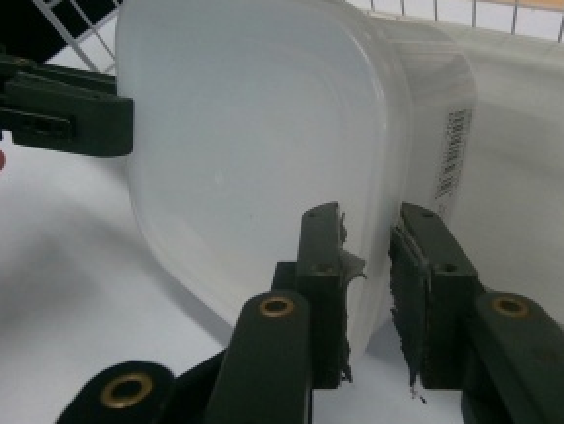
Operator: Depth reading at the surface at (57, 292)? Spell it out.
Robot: Two hundred fifty-eight millimetres.
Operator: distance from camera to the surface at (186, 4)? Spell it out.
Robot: One hundred thirty-eight millimetres.
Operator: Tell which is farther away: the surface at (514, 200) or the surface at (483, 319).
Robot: The surface at (514, 200).
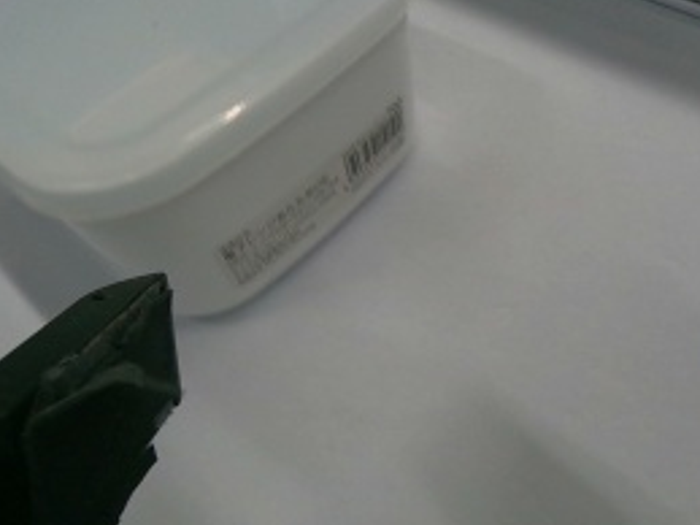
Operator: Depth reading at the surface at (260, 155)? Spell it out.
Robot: One hundred forty-one millimetres.
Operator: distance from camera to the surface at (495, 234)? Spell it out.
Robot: One hundred seventy-three millimetres.
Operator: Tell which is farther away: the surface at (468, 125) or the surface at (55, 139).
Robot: The surface at (468, 125).
